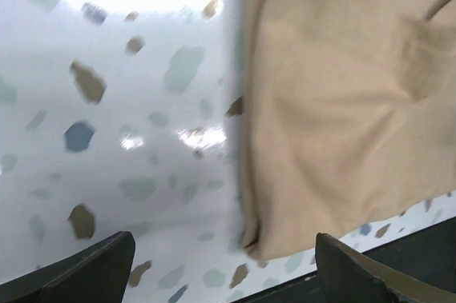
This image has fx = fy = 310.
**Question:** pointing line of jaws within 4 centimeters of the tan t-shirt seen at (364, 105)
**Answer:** no

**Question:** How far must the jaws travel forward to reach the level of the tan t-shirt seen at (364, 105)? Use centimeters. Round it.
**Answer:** approx. 10 centimeters

